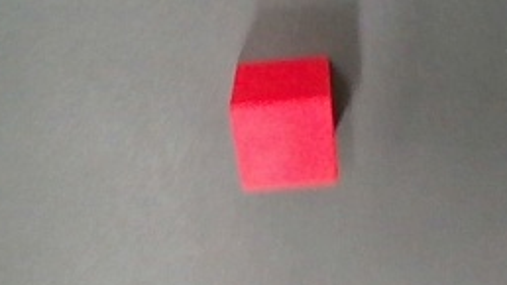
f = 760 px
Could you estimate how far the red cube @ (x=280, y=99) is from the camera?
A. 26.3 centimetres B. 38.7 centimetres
A
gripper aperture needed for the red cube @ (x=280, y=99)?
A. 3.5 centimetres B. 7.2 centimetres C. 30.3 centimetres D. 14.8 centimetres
A
